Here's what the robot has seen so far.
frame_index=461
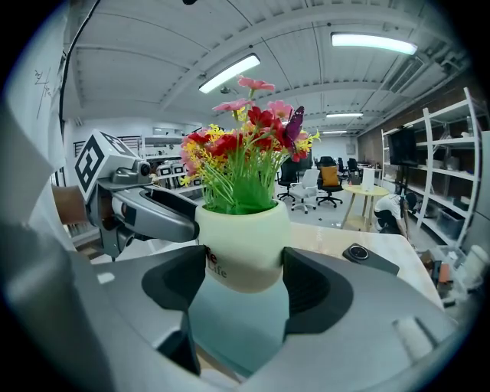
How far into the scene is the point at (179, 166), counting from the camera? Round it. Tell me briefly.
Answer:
Approximately 8 feet.
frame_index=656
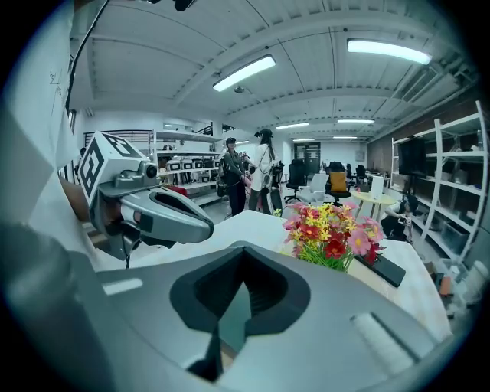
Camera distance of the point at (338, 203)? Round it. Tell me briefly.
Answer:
The depth is 8 feet.
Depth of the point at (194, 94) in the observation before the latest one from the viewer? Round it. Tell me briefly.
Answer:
I'd estimate 7 feet.
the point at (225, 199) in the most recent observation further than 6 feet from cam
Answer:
yes
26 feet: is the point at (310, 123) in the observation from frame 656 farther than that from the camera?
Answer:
no
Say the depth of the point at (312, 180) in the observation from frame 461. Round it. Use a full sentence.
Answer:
The point at (312, 180) in the observation from frame 461 sits about 7 feet away.
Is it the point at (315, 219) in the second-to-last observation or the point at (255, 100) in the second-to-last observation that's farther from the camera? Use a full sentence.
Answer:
It would be the point at (255, 100) in the second-to-last observation.
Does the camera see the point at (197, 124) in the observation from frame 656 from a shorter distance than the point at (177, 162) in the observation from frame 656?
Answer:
no
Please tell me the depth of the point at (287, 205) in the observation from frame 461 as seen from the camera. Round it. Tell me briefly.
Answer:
Estimated at 9 feet.
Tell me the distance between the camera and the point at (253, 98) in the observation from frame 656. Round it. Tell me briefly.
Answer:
9 feet or so.
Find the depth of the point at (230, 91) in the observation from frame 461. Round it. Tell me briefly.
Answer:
The depth is 6 feet.
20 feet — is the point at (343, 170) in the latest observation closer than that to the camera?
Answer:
yes
